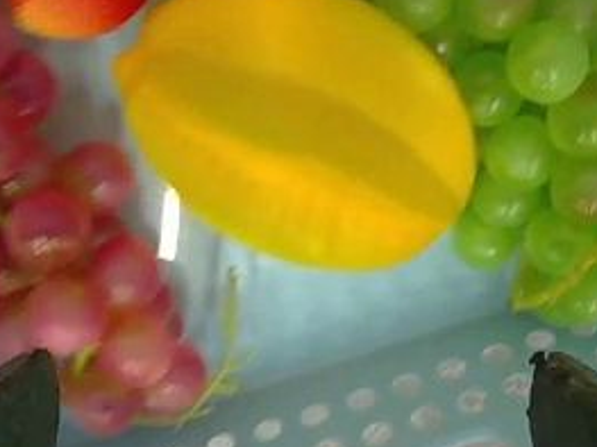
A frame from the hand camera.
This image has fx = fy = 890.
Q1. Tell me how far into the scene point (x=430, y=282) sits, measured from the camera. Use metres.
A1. about 0.277 metres

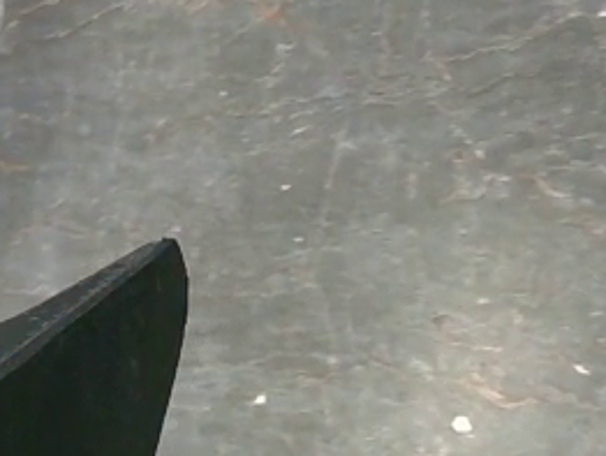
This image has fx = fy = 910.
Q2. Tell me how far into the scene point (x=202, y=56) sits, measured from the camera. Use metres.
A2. about 0.465 metres

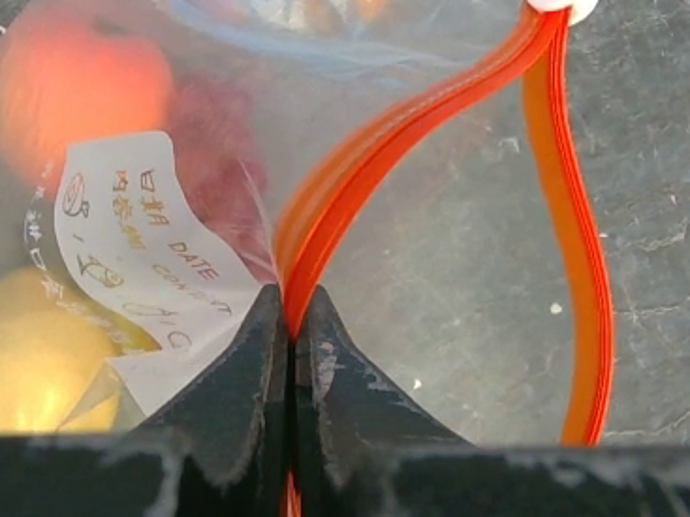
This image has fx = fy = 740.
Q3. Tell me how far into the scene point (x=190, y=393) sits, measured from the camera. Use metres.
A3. about 0.092 metres

